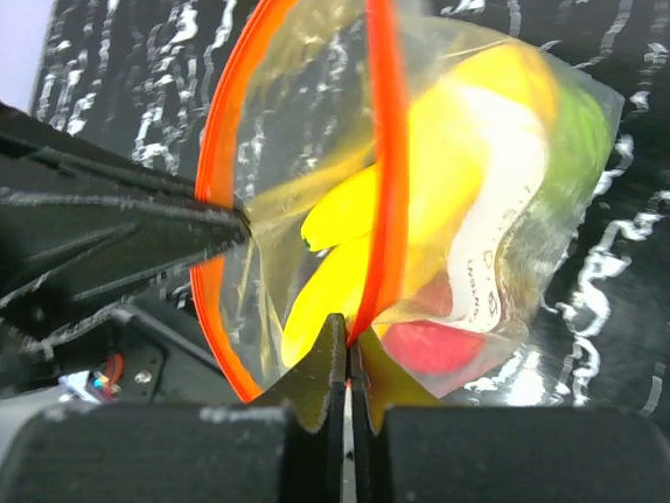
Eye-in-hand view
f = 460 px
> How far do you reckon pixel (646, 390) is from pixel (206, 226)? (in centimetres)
32.2 cm.
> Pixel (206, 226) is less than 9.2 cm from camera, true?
Nope.
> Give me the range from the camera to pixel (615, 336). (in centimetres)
31.7 cm.
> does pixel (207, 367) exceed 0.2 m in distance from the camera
Yep.
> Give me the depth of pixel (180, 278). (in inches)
19.8 in.
